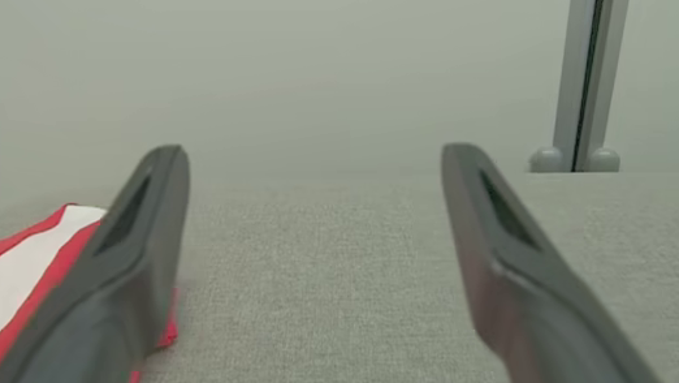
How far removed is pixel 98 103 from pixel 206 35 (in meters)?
0.178

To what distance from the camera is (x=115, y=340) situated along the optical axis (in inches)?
2.91

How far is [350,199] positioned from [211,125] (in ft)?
1.369

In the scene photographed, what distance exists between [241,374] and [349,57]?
537 millimetres

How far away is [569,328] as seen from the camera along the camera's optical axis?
7.4cm

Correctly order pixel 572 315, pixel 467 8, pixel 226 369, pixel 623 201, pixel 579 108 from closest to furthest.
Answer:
pixel 572 315, pixel 226 369, pixel 623 201, pixel 467 8, pixel 579 108

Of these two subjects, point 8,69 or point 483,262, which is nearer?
point 483,262

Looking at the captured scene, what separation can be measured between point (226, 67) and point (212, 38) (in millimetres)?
41

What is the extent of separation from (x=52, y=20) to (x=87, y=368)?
0.812 metres

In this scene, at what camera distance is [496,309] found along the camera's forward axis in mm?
84

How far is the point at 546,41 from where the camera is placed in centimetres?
77.0

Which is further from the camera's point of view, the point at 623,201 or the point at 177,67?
the point at 177,67

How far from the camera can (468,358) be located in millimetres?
320

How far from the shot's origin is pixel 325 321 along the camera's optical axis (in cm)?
35.0

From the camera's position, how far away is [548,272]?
8.0cm

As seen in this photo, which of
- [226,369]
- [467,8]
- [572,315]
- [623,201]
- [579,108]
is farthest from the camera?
[579,108]

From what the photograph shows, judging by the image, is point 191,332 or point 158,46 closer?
point 191,332

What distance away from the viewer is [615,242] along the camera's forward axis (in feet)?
1.332

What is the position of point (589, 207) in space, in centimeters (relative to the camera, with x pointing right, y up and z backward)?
(17.4, -1.1, -45.0)

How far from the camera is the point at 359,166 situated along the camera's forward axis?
856 millimetres

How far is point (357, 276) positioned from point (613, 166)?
57.0 cm

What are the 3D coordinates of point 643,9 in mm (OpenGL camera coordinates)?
(363, 216, -746)

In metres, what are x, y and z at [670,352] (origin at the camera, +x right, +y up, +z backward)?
(0.160, -0.077, -0.318)
